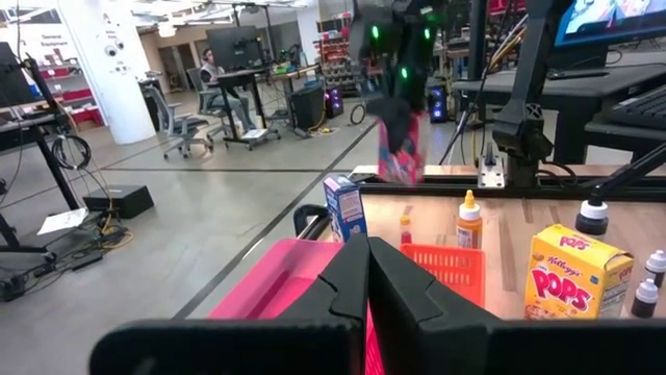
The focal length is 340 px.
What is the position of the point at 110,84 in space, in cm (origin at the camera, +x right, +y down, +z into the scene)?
(-336.1, -158.4, 498.0)

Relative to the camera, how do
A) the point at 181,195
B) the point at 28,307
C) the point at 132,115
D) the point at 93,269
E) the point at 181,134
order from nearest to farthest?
1. the point at 28,307
2. the point at 93,269
3. the point at 181,195
4. the point at 181,134
5. the point at 132,115

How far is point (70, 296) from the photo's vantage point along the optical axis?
2.057 metres

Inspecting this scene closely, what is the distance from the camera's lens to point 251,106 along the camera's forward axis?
5064 millimetres

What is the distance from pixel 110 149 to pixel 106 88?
980 millimetres

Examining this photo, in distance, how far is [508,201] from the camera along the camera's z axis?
662 mm

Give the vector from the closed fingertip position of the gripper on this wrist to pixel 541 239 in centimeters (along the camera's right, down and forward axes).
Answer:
(20.3, 3.1, 23.7)

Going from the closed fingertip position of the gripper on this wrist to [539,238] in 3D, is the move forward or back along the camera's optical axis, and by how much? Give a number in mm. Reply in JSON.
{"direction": "forward", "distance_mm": 239}

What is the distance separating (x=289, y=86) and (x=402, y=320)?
508.6 cm

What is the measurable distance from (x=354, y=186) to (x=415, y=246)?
0.435 feet

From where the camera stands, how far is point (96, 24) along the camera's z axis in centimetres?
469.9

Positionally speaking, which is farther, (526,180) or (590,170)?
(590,170)

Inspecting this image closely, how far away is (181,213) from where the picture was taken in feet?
9.672

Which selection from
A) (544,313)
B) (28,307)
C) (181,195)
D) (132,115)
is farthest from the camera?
(132,115)

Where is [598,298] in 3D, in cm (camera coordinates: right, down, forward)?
(24.0, 9.8, 30.5)

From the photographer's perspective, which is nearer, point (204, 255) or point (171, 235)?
point (204, 255)

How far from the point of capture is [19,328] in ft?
6.034

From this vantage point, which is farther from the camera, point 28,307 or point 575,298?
point 28,307

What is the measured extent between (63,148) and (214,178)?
1334mm

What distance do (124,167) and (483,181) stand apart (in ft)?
16.573

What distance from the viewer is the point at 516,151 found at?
0.638 meters

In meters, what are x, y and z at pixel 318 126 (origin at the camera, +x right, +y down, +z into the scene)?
(-0.250, -0.946, 4.955)

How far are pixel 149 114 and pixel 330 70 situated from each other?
10.033ft

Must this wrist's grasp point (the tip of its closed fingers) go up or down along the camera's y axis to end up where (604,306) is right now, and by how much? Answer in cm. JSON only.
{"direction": "down", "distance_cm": 8.8}

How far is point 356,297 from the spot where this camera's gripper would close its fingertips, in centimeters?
4.4

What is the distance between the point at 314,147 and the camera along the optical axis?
13.626 feet

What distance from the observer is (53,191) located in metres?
3.738
